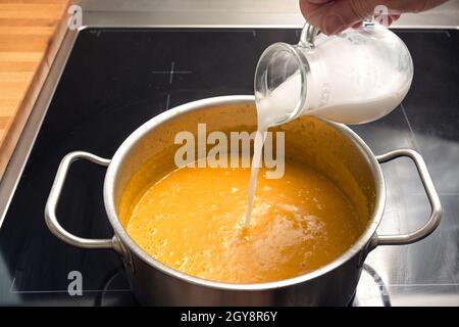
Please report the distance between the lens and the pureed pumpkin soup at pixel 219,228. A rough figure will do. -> 76 cm
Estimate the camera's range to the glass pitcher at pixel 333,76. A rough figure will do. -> 65 cm
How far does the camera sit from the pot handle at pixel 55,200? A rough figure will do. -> 68 cm
